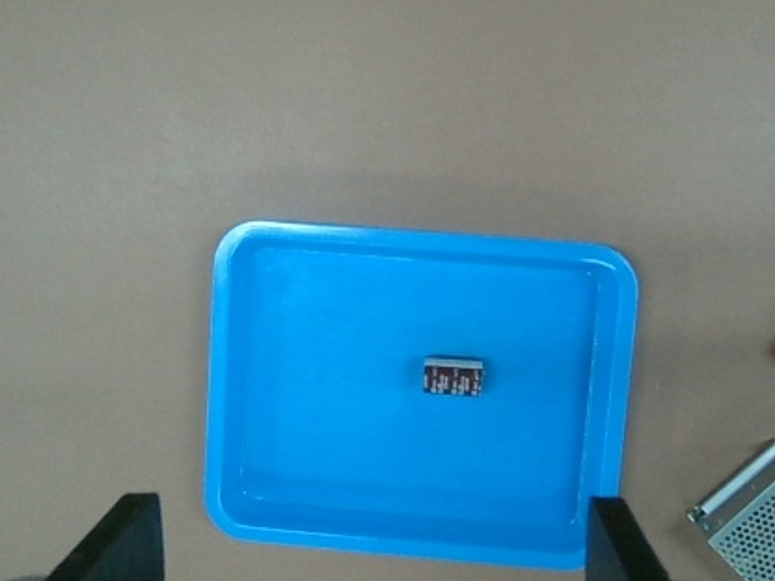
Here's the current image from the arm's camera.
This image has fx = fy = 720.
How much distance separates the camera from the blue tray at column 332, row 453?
23.8 in
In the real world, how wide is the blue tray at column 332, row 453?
12.9 in
